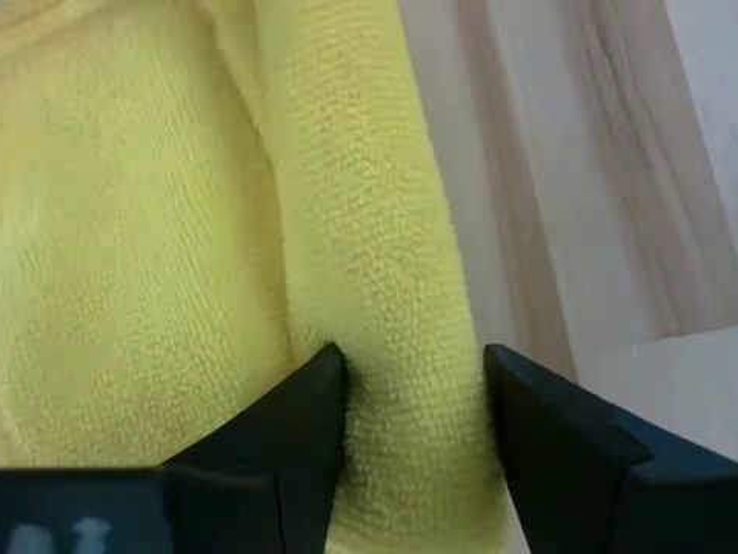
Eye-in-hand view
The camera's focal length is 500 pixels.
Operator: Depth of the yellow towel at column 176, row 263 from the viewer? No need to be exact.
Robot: In this image, the depth of the yellow towel at column 176, row 263 is roughly 12 centimeters.
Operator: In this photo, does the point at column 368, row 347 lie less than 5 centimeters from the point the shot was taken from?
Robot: Nope
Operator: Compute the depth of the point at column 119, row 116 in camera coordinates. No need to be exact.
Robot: The point at column 119, row 116 has a depth from the camera of 13 centimeters.
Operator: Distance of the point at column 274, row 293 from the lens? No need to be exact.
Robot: In this image, the depth of the point at column 274, row 293 is roughly 12 centimeters.
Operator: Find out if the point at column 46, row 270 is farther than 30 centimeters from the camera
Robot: Nope
